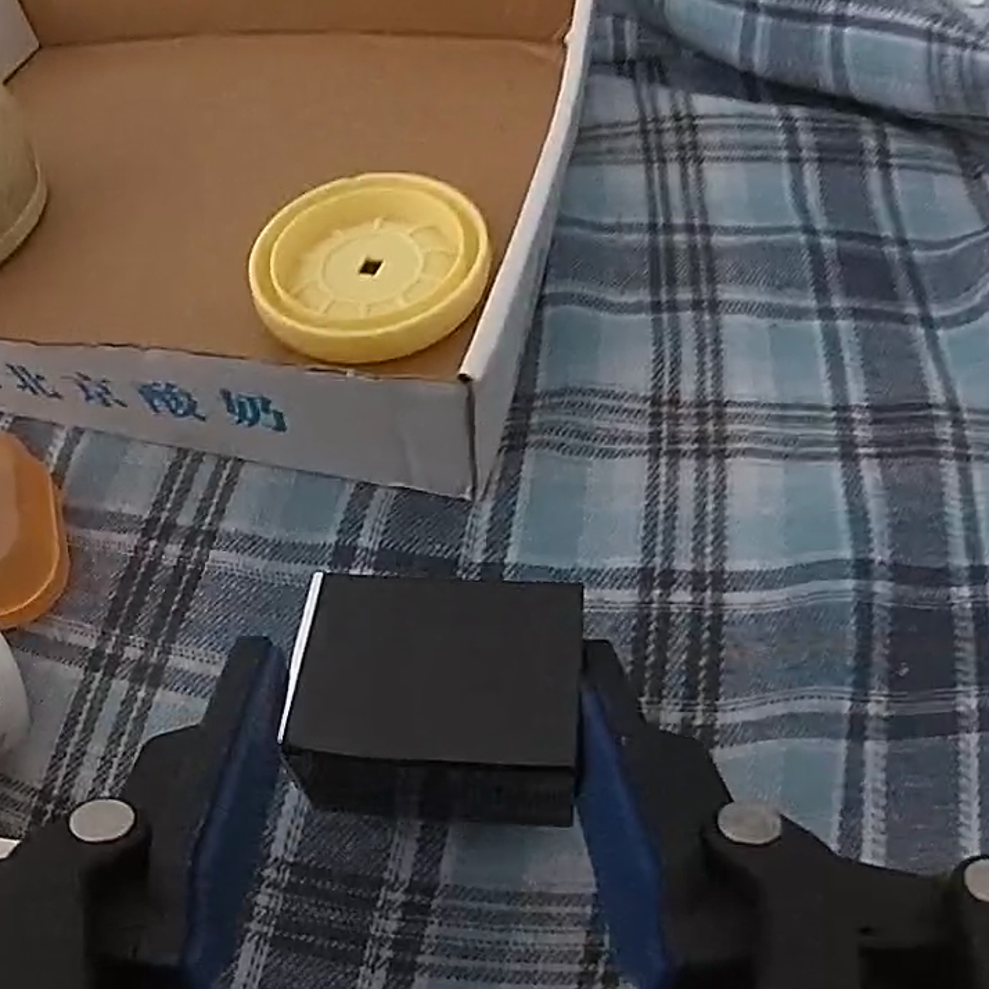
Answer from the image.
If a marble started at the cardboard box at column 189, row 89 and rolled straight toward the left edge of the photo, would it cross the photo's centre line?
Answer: no
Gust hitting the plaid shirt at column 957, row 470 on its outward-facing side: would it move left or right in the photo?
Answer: left
